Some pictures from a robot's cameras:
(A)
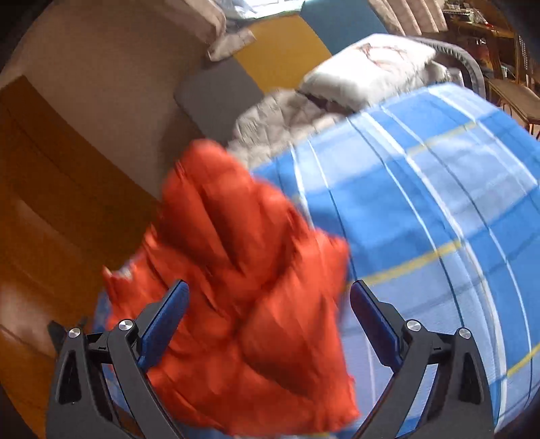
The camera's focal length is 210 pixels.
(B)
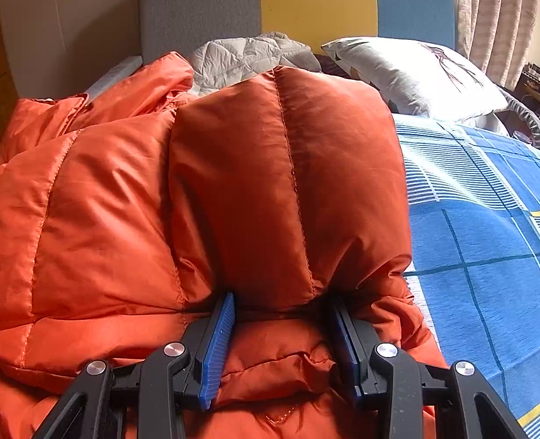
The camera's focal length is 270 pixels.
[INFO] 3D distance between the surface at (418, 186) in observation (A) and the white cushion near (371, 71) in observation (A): 476 millimeters
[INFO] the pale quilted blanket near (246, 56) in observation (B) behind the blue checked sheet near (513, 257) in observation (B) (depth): 428 millimeters
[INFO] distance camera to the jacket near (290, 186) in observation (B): 99 millimeters
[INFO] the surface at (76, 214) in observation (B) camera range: 99 millimeters
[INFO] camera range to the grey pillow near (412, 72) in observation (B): 451 millimeters
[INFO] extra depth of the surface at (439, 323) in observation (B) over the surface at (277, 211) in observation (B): 22 millimeters
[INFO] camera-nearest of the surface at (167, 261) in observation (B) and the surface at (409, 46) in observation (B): The surface at (167, 261) in observation (B)
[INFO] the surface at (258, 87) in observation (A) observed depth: 807 millimeters
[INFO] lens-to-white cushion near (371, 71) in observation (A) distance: 437 millimeters
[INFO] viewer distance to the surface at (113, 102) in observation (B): 187 millimeters
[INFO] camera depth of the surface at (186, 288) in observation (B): 107 millimeters
